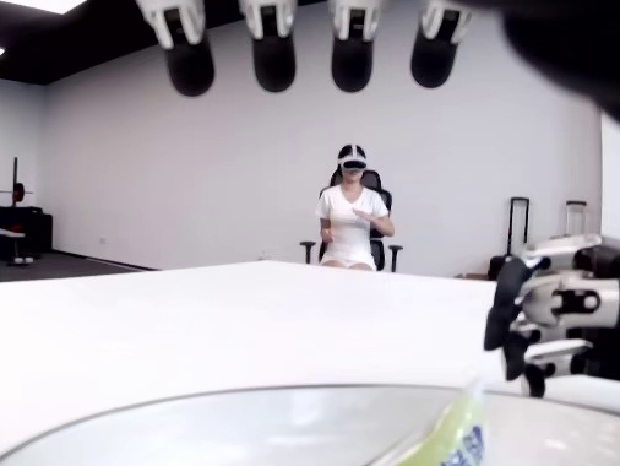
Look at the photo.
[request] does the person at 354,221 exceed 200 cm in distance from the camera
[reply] Yes.
